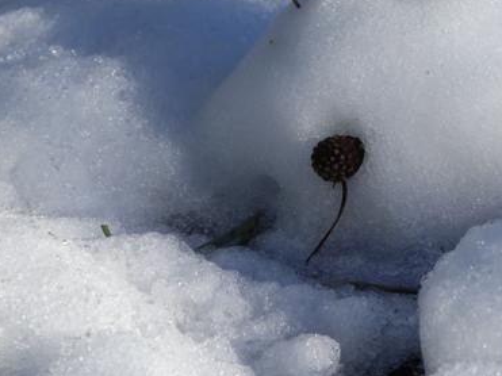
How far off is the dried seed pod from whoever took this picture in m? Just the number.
0.772
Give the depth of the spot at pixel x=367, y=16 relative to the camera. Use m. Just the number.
0.776
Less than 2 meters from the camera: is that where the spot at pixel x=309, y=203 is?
Yes
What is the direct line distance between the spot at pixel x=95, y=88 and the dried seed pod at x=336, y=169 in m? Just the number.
0.125
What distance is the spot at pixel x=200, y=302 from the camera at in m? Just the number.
0.763
